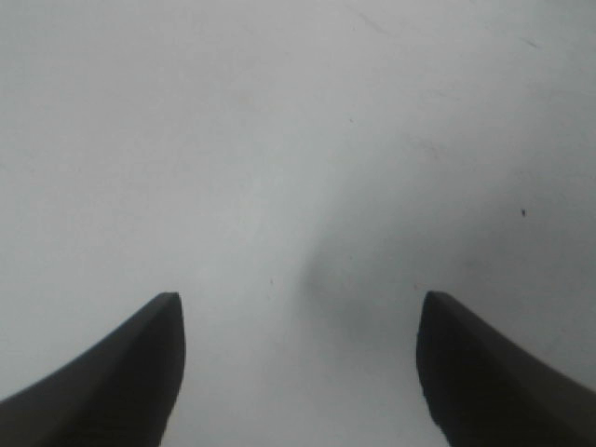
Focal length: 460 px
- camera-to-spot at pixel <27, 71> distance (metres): 0.225
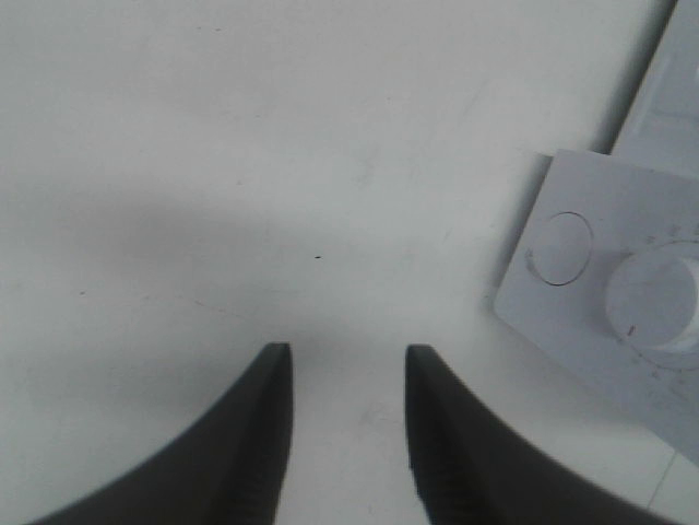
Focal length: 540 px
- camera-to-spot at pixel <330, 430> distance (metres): 0.301
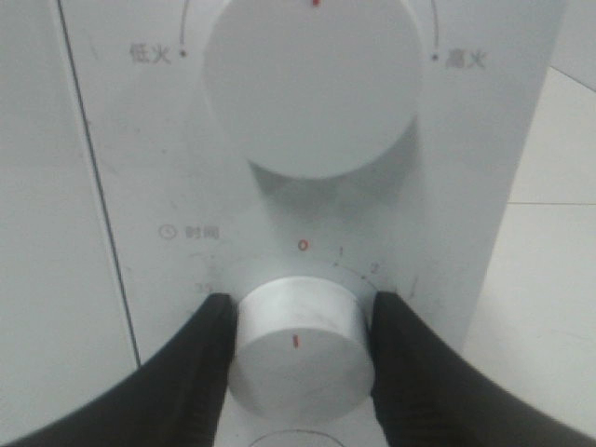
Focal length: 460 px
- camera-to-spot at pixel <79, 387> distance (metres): 0.137
